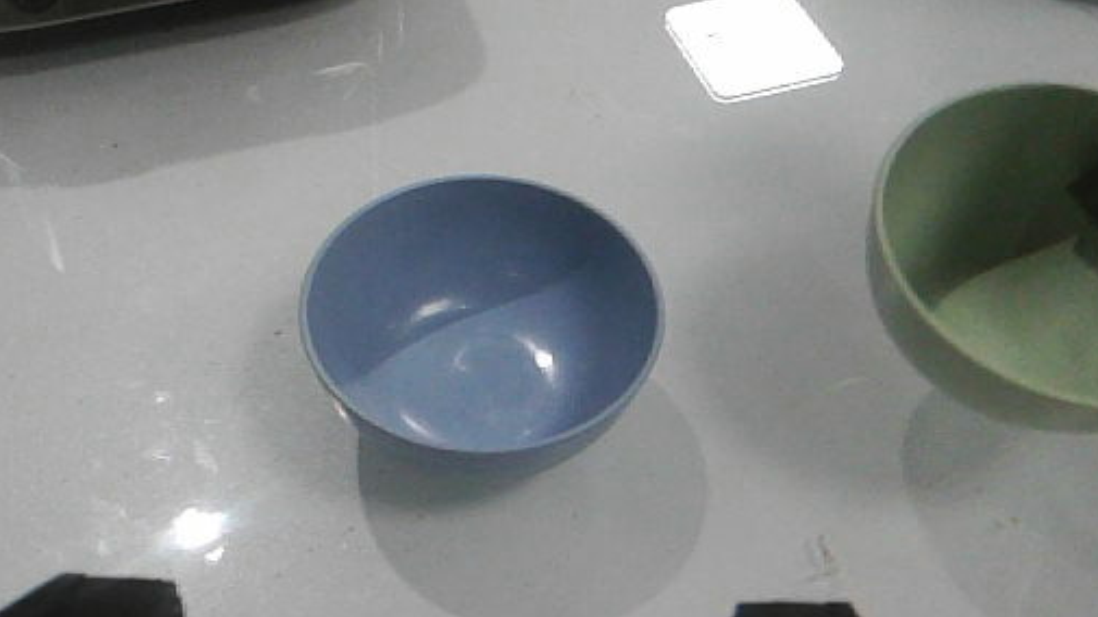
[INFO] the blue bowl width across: 0.133 meters
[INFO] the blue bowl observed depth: 0.456 meters
